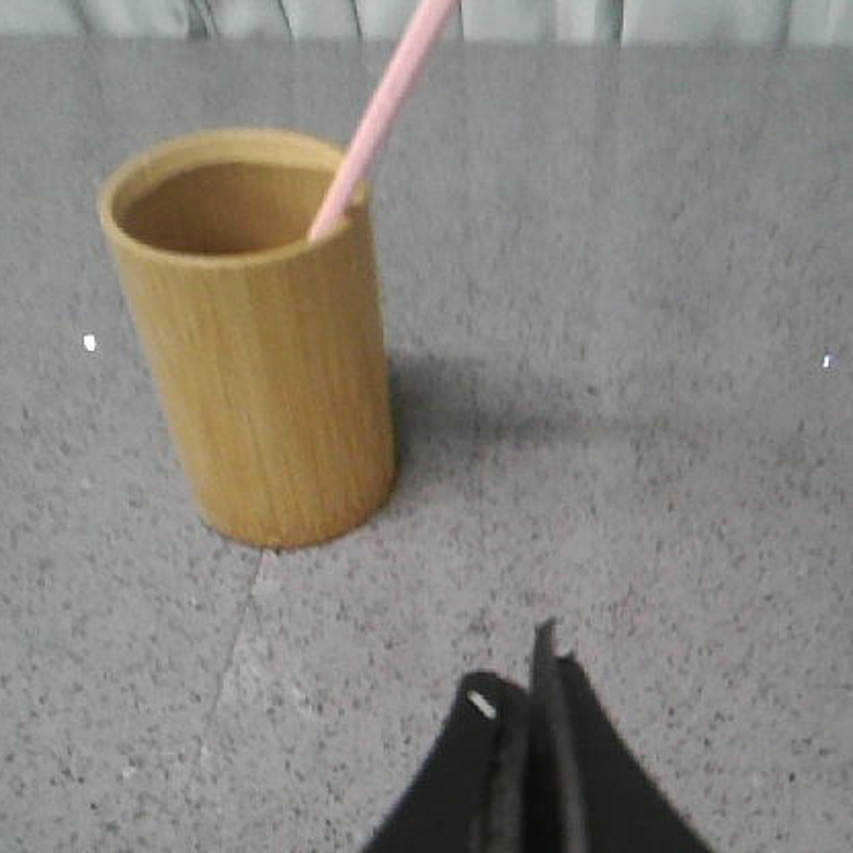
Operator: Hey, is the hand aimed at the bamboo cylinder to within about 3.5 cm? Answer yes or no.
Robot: No
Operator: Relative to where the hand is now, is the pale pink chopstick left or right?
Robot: left
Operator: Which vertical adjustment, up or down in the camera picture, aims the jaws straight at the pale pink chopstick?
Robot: up
